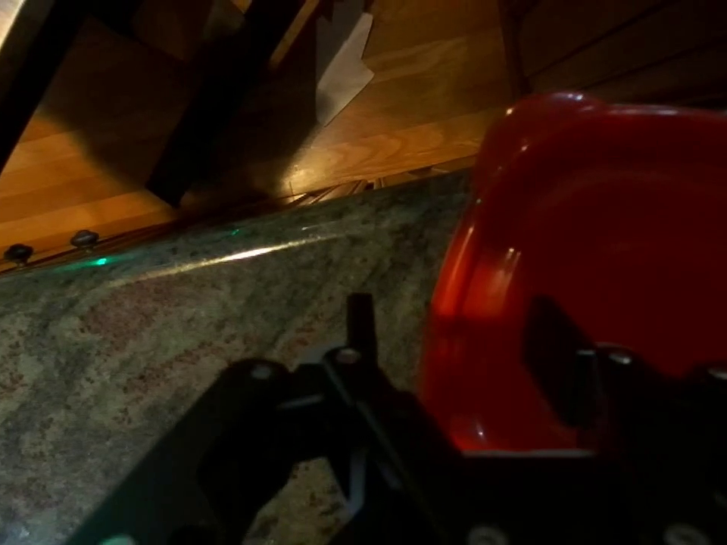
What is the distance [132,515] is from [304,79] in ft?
3.829

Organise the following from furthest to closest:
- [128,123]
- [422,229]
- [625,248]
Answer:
1. [128,123]
2. [422,229]
3. [625,248]

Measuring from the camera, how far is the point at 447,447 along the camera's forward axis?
9.0 cm

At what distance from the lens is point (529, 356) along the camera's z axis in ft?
0.550

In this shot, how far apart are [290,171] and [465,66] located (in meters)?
0.419

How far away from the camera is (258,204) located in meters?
1.194

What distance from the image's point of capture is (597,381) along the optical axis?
0.121 metres

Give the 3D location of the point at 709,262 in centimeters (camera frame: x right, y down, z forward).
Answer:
(12.2, -0.4, 20.1)

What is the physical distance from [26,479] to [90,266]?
0.134 m

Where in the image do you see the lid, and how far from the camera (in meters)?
(652, 250), 0.202 meters

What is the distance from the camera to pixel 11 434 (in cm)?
30.8

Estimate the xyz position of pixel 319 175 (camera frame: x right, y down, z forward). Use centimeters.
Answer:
(-9.5, -20.7, 118.7)

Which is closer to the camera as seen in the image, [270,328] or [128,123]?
[270,328]

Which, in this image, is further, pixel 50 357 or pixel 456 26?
pixel 456 26

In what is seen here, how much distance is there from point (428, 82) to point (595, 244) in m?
1.024

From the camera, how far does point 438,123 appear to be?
1162 mm

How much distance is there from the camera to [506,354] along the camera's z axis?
0.205 meters

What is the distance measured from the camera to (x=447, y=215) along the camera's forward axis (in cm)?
27.6
